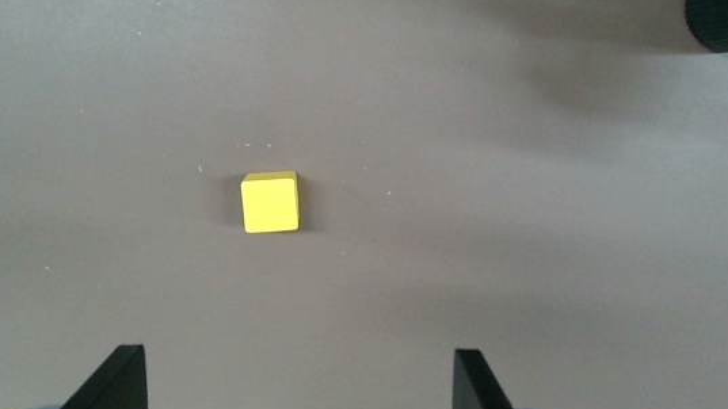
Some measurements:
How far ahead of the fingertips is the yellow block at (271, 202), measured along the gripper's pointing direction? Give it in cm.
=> about 32.2 cm
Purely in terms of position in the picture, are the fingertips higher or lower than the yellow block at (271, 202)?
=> lower
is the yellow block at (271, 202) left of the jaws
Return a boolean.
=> true
